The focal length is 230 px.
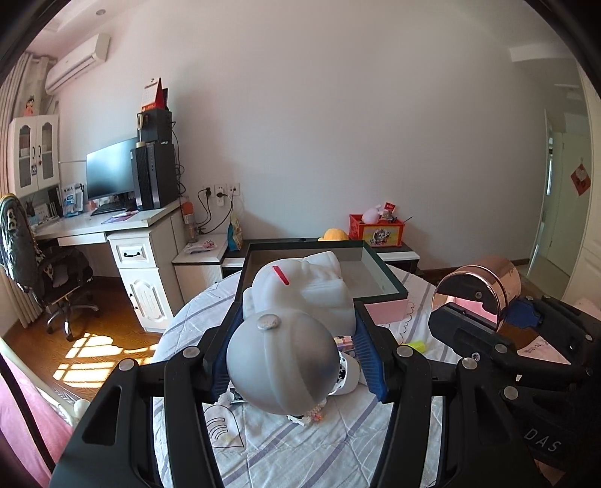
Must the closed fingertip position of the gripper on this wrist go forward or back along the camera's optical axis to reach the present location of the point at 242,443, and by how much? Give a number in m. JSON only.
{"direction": "forward", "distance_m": 0.045}

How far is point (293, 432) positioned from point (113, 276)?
2272 mm

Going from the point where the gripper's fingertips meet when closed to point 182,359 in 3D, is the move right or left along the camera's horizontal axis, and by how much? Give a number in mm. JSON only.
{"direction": "left", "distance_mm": 40}

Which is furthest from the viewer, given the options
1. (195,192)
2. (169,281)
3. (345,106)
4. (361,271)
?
(195,192)

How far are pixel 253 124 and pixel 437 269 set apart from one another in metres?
1.894

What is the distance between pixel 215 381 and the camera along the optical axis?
0.215 ft

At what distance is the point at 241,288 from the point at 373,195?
1.369 metres

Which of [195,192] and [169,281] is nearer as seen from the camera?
[169,281]

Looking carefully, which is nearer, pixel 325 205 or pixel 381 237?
pixel 381 237

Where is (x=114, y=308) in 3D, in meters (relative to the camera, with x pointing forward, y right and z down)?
(1.363, -1.426, 0.478)

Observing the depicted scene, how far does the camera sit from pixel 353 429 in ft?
0.632

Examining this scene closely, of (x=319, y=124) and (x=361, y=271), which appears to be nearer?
(x=361, y=271)

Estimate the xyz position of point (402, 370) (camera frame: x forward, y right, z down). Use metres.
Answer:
(0.068, 0.038, 0.044)

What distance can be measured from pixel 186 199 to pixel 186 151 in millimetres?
327

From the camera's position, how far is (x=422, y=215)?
5.259 feet

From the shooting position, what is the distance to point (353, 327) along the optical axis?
9.7 centimetres

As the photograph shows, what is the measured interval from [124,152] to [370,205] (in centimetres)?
174.6

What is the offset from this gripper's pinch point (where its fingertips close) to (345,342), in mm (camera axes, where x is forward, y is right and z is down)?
(174, 71, 101)

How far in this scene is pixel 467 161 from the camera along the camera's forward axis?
4.741 feet

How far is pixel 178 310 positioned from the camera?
1.239 meters

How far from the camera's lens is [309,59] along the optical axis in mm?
1142

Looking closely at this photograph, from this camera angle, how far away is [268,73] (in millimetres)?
1168

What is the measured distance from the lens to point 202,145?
1.317 metres

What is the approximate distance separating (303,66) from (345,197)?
0.951 m

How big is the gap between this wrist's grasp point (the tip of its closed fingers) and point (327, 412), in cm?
18.3

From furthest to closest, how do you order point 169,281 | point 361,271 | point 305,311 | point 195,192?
point 195,192 → point 169,281 → point 361,271 → point 305,311

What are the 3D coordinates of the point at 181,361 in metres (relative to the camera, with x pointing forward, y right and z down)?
(0.067, -0.040, 0.040)
